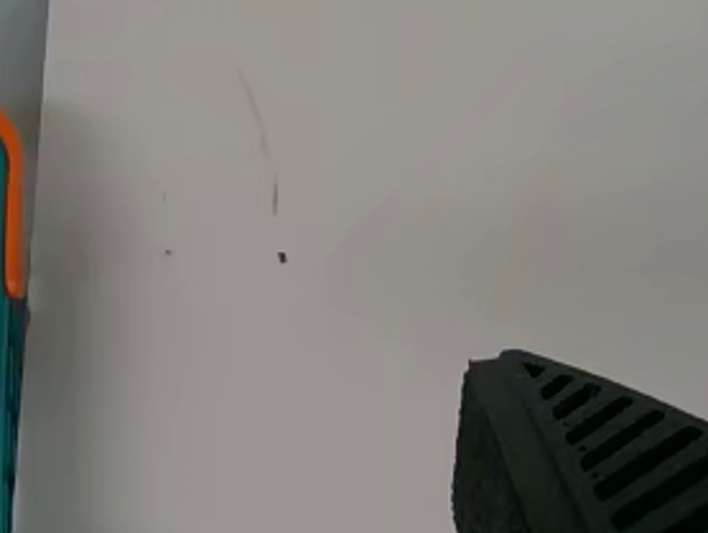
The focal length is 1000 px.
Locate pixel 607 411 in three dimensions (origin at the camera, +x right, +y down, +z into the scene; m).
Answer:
(0.026, 0.015, 0.108)

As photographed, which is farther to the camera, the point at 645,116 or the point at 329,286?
the point at 645,116

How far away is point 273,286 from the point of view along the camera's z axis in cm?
49.5

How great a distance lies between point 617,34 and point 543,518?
0.53 meters

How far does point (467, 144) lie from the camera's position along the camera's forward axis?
54.2cm

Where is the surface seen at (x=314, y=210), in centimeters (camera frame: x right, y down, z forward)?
(-2.2, -2.9, 51.6)

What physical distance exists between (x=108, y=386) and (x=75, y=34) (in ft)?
0.72

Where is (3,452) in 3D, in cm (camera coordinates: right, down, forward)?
(-14.5, 7.7, 39.5)

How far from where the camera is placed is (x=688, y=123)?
1.826 feet

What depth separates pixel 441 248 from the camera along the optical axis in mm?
511

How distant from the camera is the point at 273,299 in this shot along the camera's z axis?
0.49 metres

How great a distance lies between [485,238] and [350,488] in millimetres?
148

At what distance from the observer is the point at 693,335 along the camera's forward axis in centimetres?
49.8

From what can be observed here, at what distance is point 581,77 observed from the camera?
567 mm

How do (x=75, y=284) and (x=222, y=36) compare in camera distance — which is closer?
(x=75, y=284)

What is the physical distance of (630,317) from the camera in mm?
500

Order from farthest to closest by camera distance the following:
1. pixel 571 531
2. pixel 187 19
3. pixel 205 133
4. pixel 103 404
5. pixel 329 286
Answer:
pixel 187 19
pixel 205 133
pixel 329 286
pixel 103 404
pixel 571 531

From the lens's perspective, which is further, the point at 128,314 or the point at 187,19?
the point at 187,19

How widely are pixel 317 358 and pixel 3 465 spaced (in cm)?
15.6

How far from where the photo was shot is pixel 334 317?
489mm

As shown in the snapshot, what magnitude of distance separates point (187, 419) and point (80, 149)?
16.5 centimetres

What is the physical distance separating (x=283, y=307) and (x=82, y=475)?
12.6 centimetres

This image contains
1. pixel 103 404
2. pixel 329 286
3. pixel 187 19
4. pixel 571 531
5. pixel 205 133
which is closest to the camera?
pixel 571 531
